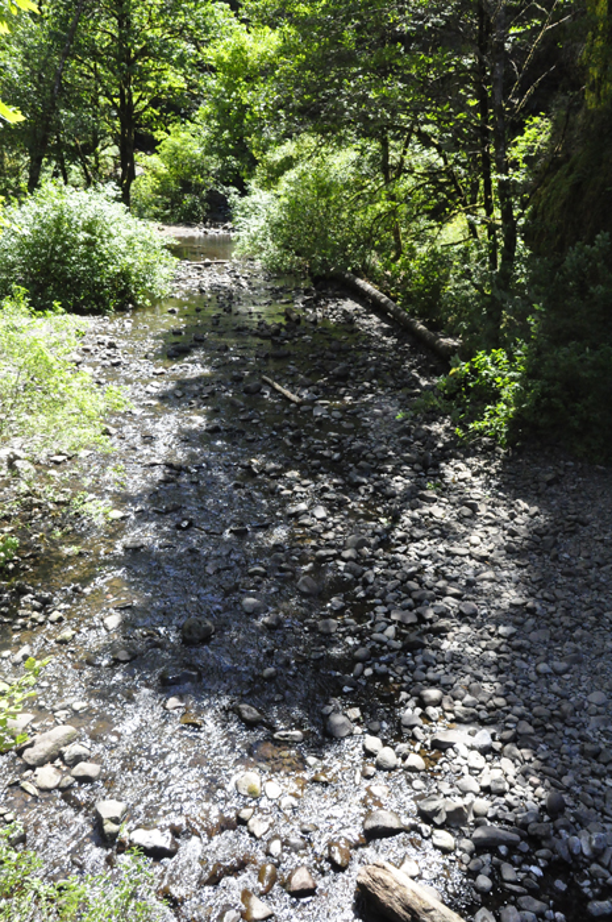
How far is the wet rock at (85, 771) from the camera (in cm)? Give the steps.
Opposite edges: (70, 772), (100, 772)
Actual size: about 21.0 cm
Size in the image = 100 - 70 = 30 px
Focal length: about 580 px
Depth = focal length * actual size / size in the image = 580 * 21.0 / 30 = 406.0 cm
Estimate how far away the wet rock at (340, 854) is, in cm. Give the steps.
Opposite edges: (339, 841), (339, 870)
Actual size: about 17.8 cm
Size in the image = 870 - 841 = 29 px
Depth = focal length * actual size / size in the image = 580 * 17.8 / 29 = 356.0 cm
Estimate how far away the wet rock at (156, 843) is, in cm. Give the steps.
Opposite edges: (128, 843), (177, 843)
Actual size: about 29.6 cm
Size in the image = 177 - 128 = 49 px
Depth = focal length * actual size / size in the image = 580 * 29.6 / 49 = 350.4 cm
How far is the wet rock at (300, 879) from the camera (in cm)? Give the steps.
Opposite edges: (302, 865), (301, 897)
Actual size: about 18.8 cm
Size in the image = sqrt((302 - 301)^2 + (897 - 865)^2) = 32 px
Depth = focal length * actual size / size in the image = 580 * 18.8 / 32 = 340.8 cm
